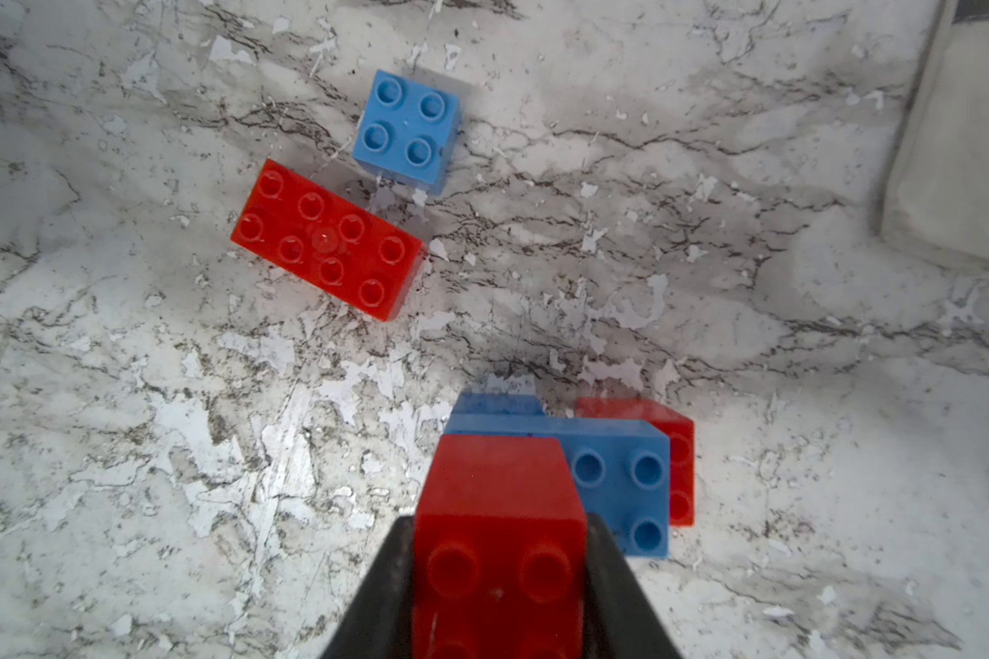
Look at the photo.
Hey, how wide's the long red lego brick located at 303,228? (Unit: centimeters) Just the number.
3.1
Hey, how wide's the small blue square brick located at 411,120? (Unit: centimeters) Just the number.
3.4
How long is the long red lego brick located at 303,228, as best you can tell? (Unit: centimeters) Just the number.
6.6
